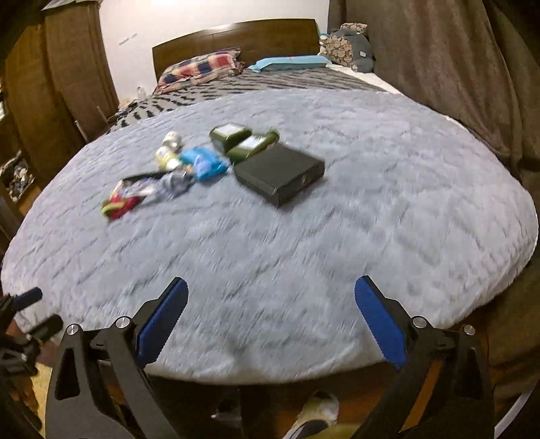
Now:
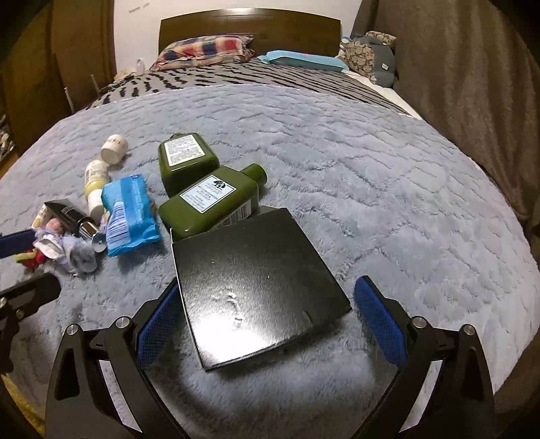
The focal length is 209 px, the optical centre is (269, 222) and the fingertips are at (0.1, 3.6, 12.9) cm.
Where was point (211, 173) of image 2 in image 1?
[250, 136]
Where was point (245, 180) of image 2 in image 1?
[269, 135]
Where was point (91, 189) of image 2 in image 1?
[168, 159]
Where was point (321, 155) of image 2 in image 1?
[310, 125]
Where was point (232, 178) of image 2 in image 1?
[263, 135]
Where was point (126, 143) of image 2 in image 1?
[180, 136]
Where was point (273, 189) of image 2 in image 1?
[284, 143]
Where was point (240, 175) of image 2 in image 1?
[266, 134]
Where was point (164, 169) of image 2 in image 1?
[220, 140]
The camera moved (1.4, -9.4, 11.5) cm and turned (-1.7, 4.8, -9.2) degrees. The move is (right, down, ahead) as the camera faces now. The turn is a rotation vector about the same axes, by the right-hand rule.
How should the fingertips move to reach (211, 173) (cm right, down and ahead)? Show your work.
Same point in image 1: (250, 136)
Lens distortion: too large to triangulate
Depth ~ 14.3 cm
Right of the camera ~ -4.1 cm
Down from the camera ~ -3.5 cm
Offset = (right, down, depth) - fingertips = (-4.1, -3.5, 14.3) - (0.1, 3.6, 12.9) = (-4.2, -7.1, 1.4) cm
Between the fingers? no
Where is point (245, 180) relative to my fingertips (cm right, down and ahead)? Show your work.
Same point in image 1: (269, 135)
Lens distortion: too large to triangulate
Depth ~ 13.9 cm
Right of the camera = (x - centre x) * depth / focal length = (245 - 269) * 13.9 / 209 = -1.6 cm
Down from the camera = (y - centre y) * depth / focal length = (180 - 222) * 13.9 / 209 = -2.8 cm
Offset = (right, down, depth) - fingertips = (-1.6, -2.8, 13.9) - (0.1, 3.6, 12.9) = (-1.7, -6.4, 1.0) cm
Between the fingers? no
